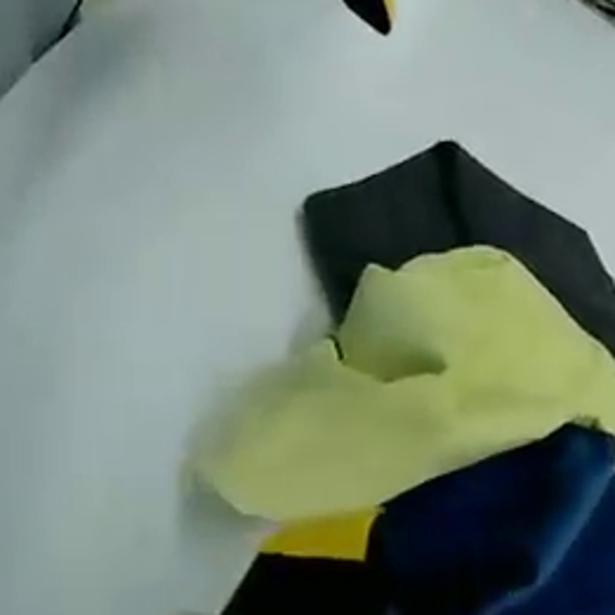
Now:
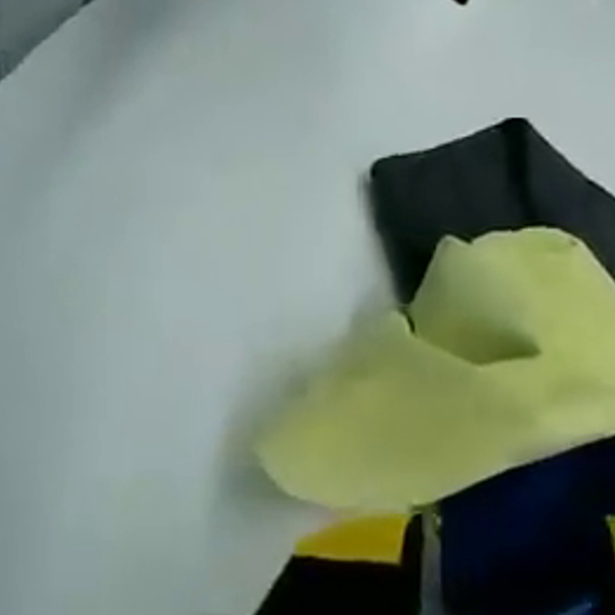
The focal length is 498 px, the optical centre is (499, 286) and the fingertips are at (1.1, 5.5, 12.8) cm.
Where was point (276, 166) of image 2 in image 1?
[217, 206]
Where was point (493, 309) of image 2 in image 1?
[419, 329]
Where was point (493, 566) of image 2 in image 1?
[431, 565]
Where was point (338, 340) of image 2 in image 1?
[277, 364]
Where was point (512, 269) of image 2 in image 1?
[440, 289]
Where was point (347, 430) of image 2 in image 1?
[285, 449]
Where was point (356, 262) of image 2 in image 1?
[294, 290]
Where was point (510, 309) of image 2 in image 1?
[436, 328]
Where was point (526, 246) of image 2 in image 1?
[456, 265]
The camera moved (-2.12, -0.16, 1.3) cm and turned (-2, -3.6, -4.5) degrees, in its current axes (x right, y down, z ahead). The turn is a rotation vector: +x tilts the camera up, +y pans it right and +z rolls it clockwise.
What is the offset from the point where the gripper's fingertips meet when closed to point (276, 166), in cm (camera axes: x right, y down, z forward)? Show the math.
Same point in image 1: (217, 206)
Lens distortion: too large to triangulate
Depth by eye: about 22.3 cm
Right of the camera: about -11.0 cm
Down from the camera: about -6.0 cm
Offset = (right, down, depth) - fingertips = (-11.0, -6.0, 22.3) - (1.1, 5.5, 12.8) = (-12.1, -11.5, 9.5) cm
If I closed now, would that point be between the fingertips? no
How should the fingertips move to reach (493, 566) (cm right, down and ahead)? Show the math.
Same point in image 1: (431, 565)
Lens distortion: too large to triangulate
Depth by eye: about 15.5 cm
Right of the camera: about -0.2 cm
Down from the camera: about 9.8 cm
Offset = (right, down, depth) - fingertips = (-0.2, 9.8, 15.5) - (1.1, 5.5, 12.8) = (-1.3, 4.3, 2.7) cm
If I closed now, would that point be between the fingertips? no
